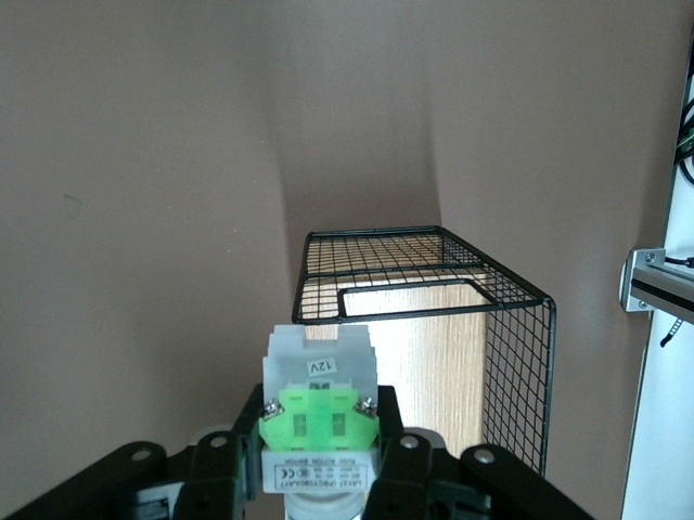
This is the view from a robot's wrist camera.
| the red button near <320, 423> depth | 13.0 cm. |
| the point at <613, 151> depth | 48.3 cm. |
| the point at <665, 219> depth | 50.9 cm. |
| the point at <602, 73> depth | 46.0 cm. |
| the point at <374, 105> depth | 45.2 cm. |
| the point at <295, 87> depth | 44.2 cm. |
